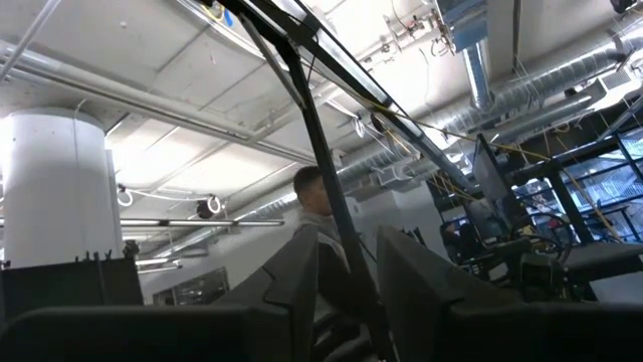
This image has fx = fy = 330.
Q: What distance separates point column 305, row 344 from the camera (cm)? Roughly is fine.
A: It's roughly 8 centimetres from the lens.
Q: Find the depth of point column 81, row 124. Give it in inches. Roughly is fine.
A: Somewhere near 104 inches.
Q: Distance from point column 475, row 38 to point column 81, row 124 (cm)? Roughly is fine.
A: About 347 centimetres apart.
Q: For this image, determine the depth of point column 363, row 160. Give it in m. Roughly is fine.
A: It's 5.18 metres away.
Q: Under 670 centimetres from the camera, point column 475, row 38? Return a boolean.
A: True
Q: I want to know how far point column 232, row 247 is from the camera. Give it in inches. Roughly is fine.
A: I'd estimate 219 inches.
